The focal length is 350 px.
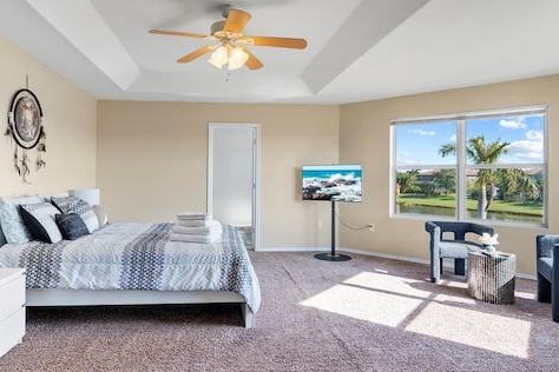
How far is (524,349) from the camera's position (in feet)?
8.80

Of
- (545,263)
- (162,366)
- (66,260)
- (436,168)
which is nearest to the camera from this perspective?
(162,366)

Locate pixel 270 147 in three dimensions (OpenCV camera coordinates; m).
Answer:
(-0.17, -0.63, 5.78)

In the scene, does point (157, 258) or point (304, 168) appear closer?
point (157, 258)

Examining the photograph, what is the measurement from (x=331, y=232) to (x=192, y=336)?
3221mm

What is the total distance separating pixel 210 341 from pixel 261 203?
10.9 ft

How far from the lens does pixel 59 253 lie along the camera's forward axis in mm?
2630

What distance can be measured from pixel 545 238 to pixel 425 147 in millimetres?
1991

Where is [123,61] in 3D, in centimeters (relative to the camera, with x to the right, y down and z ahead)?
(-194, -154, 414)

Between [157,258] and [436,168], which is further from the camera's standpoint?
[436,168]

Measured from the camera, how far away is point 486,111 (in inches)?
191

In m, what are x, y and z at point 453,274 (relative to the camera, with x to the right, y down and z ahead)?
(2.14, 1.11, 4.61)

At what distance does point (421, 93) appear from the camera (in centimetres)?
523

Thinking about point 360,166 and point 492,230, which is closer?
point 492,230

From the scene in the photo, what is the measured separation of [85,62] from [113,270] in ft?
7.65

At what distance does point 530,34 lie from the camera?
331cm

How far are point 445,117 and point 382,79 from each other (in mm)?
1272

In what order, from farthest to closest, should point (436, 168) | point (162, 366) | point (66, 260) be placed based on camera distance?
point (436, 168) > point (66, 260) > point (162, 366)

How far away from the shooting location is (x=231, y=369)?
2.21 m

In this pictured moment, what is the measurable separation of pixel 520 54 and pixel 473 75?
2.18 feet

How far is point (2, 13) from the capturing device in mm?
2470

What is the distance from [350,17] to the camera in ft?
10.8

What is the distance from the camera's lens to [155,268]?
2727 millimetres
